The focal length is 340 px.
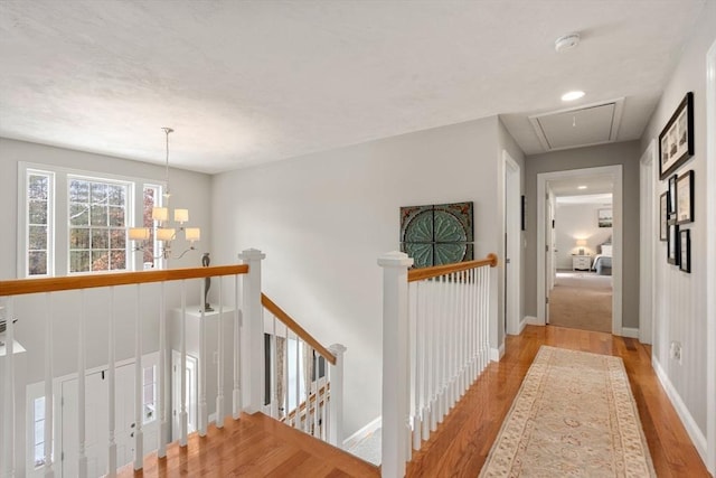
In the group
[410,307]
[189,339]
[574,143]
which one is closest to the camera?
[410,307]

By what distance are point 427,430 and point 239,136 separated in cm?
366

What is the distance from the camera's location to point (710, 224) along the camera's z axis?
5.53 feet

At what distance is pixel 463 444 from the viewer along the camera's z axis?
194 cm

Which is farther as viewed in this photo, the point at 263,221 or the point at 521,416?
the point at 263,221

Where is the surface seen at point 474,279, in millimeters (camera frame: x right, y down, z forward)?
(981, 338, 2836)

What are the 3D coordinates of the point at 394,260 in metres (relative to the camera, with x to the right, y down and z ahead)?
(0.17, 0.10, 1.58)

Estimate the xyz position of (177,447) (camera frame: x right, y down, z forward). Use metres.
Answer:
(-1.00, 1.15, 1.88)

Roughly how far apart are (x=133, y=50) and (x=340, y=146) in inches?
103

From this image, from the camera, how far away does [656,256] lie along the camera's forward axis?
3.03 metres

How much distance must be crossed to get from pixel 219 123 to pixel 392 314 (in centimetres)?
308

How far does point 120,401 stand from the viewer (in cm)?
498

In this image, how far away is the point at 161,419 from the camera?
1744mm

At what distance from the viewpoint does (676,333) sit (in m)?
2.34

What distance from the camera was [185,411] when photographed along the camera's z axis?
186 centimetres

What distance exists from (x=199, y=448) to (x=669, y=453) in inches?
102

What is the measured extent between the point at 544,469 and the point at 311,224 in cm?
384

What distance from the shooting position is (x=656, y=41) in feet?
6.96

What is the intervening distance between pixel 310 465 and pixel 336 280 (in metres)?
2.91

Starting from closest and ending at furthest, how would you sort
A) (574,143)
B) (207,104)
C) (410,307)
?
(410,307) < (207,104) < (574,143)

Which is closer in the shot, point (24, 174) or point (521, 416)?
point (521, 416)

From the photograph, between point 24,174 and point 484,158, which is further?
point 24,174

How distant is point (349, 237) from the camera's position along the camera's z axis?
4.50m
